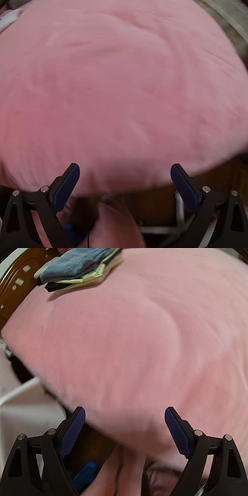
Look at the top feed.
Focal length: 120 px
(1) Measure the point at (76,38) to the point at (141,134), straight line.
A. 8.5 inches B. 13.8 inches
Solution: A
(2) From the camera's viewpoint, is the point at (141,134) closer in than the point at (174,62)?
A. No B. Yes
Solution: B
(3) Estimate the camera's range to the point at (39,100).
A. 1.6 inches B. 3.0 inches C. 5.8 inches D. 0.8 inches
Solution: C
(4) Does the point at (184,131) lie beyond 2.8 inches of the camera?
A. No B. Yes
Solution: B
(5) Guess how far the point at (76,38) is from the lens.
A. 10.4 inches B. 6.6 inches
Solution: B
